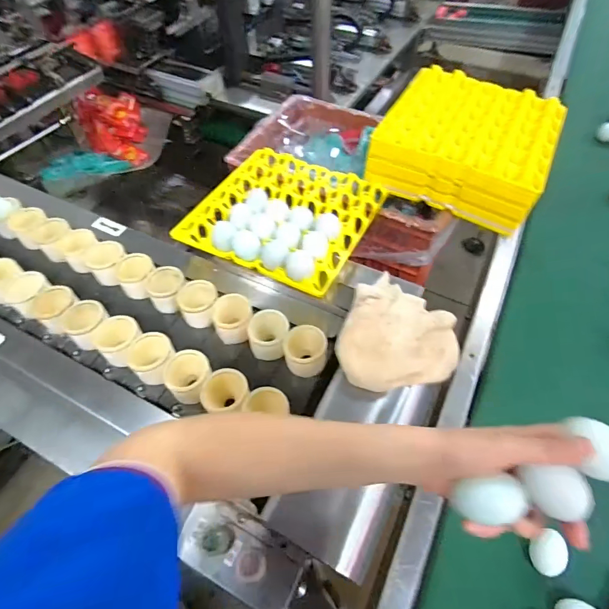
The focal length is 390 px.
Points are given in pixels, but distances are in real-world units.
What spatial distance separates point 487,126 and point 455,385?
471 millimetres

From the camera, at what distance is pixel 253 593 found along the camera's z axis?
0.433 metres

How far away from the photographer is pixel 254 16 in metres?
1.487

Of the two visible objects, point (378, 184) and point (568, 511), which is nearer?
point (568, 511)

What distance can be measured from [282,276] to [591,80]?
4.637 feet

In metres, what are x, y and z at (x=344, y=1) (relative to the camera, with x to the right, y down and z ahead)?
(0.203, -1.550, 1.979)

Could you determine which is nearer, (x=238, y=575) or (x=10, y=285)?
(x=238, y=575)

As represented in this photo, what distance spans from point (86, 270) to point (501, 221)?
2.346ft

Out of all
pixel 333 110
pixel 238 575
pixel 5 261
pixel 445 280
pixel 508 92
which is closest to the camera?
pixel 238 575

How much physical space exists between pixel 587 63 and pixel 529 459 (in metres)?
1.677

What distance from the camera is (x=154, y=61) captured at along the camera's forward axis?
60.07 inches

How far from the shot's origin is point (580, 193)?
3.358ft

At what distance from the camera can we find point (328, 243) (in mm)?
629

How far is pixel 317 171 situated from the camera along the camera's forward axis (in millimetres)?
765

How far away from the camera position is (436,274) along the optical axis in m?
2.136

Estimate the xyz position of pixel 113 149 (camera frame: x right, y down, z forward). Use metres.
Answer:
(-0.761, -0.615, 1.537)

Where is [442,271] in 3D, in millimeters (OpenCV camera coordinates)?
(754, -178, 2120)

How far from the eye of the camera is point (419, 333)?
0.494 meters

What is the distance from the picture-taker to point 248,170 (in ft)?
2.538

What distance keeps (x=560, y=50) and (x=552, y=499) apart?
5.751ft

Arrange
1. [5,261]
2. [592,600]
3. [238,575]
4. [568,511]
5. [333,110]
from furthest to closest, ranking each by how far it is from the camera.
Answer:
[333,110] → [5,261] → [592,600] → [238,575] → [568,511]

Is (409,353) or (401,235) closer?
(409,353)

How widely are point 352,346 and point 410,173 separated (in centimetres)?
38.4
